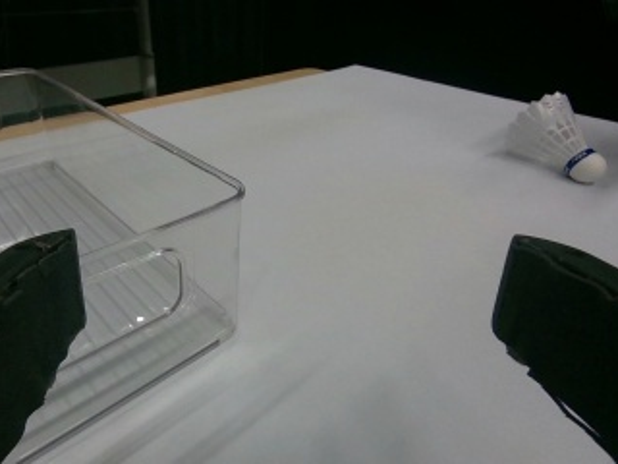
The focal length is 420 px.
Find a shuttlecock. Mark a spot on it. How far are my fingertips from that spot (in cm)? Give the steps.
Where the fingertips would meet: pixel (284, 260), depth: about 11.4 cm
Shuttlecock: pixel (561, 142), depth: about 36.4 cm
Ahead = object depth - fingertip depth = 36.4 - 11.4 = 25.0 cm
Right of the fingertips: about 26.3 cm
Down from the fingertips: about -8.6 cm
Total distance = sqrt(ahead^2 + right^2 + down^2) = sqrt(25.0^2 + 26.3^2 + (-8.6)^2) = 37.3 cm
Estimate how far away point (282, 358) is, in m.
0.195
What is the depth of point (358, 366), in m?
0.193
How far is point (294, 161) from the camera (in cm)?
37.7
